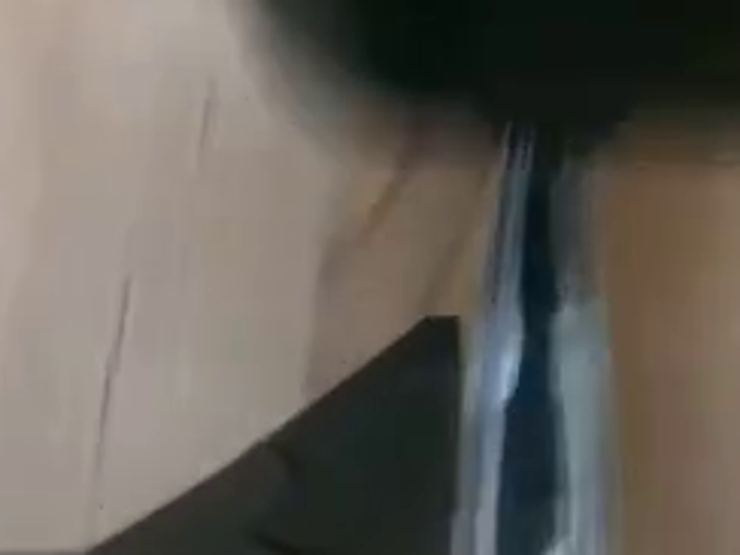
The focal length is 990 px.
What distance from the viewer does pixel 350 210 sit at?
0.159 meters

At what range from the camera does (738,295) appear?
147mm

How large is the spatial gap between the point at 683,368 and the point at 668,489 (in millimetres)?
18

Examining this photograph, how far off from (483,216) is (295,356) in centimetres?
3.6

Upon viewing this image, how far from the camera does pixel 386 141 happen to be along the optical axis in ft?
0.529

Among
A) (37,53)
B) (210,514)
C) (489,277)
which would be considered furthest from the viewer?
(37,53)

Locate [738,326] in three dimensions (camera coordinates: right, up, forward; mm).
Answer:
(57, -8, 146)

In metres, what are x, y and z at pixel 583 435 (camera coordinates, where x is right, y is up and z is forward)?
(0.030, -0.022, 0.138)

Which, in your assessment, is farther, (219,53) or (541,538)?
(219,53)

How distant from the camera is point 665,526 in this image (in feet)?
0.458

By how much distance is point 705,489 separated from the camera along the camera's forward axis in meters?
0.140

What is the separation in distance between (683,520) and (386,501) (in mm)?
84

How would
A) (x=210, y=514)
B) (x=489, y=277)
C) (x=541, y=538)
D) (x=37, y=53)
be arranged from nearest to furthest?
(x=210, y=514), (x=541, y=538), (x=489, y=277), (x=37, y=53)

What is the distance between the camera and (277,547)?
2.41 inches

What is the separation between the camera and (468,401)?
142mm

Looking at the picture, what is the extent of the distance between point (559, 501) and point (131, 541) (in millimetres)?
78

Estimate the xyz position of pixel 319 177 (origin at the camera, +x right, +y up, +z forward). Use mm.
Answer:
(-7, 16, 161)

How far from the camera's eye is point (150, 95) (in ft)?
0.553

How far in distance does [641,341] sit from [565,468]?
2.6 cm

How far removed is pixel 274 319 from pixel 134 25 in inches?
2.29

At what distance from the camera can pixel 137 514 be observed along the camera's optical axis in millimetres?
149

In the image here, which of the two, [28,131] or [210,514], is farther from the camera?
[28,131]
